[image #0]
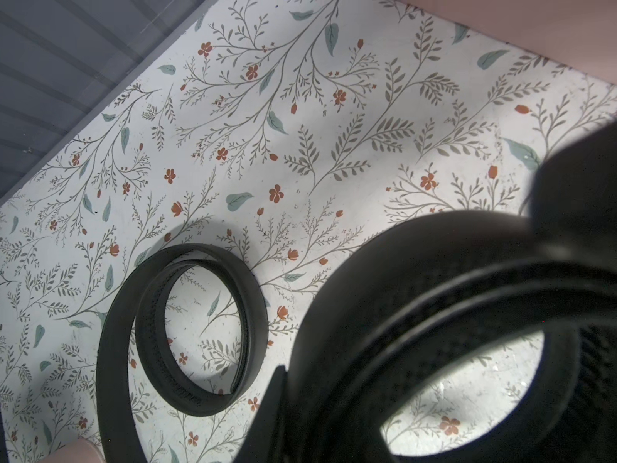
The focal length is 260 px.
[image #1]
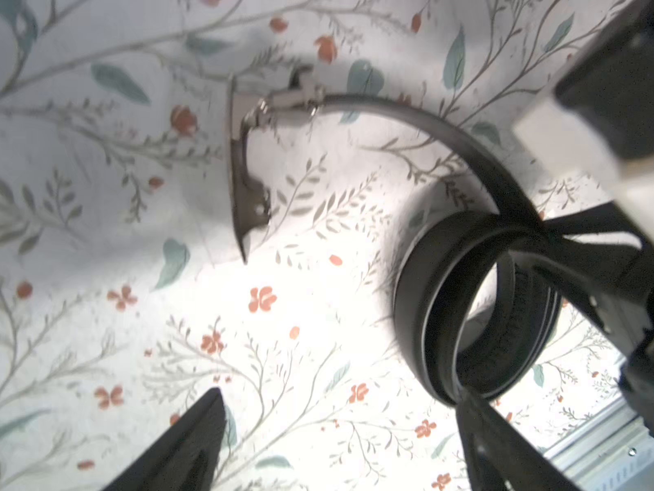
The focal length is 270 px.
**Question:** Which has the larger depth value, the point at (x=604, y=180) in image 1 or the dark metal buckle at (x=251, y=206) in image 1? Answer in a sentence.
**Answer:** The more distant is the dark metal buckle at (x=251, y=206) in image 1.

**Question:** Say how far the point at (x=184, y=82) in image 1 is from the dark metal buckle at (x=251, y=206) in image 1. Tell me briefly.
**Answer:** Looks like 5.9 cm.

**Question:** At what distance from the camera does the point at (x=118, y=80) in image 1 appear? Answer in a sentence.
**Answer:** That's 12.3 cm.

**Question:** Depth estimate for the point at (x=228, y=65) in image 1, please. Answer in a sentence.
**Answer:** That's 13.1 cm.

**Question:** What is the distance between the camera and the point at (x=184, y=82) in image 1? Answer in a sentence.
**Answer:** I'd say 12.8 cm.

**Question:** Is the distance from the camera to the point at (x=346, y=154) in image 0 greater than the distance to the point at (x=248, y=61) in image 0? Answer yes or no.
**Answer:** no

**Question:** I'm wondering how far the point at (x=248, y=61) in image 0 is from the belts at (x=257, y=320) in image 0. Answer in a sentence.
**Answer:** My estimate is 25.8 cm.

